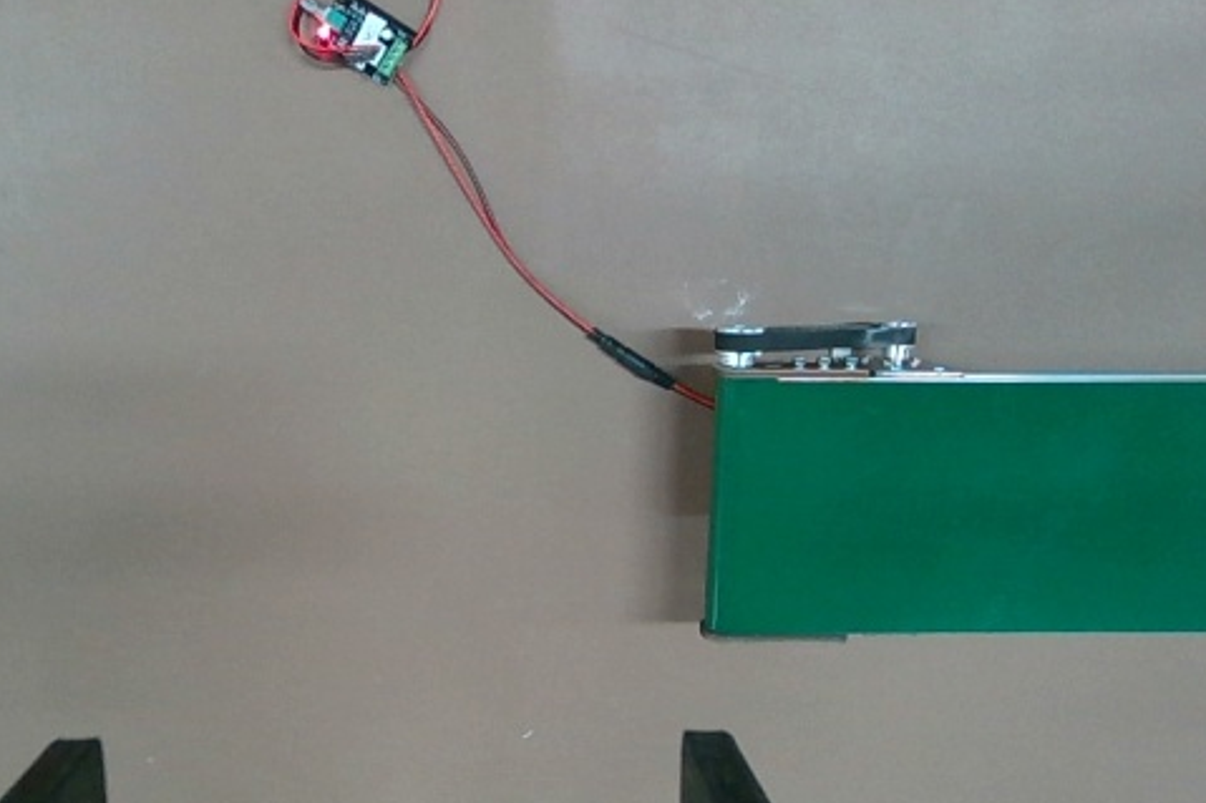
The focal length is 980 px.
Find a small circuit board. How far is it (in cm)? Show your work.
Position in the image: (366, 31)
Edge pixels: (325, 11), (401, 60)
Apparent size = sqrt((401 - 325)^2 + (60 - 11)^2) = 90 px
Real size ≈ 5.1 cm
Depth = focal length * real size / apparent size = 980 * 5.1 / 90 = 55.5 cm
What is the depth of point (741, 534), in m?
0.548
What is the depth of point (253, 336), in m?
0.593
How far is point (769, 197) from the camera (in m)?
0.580
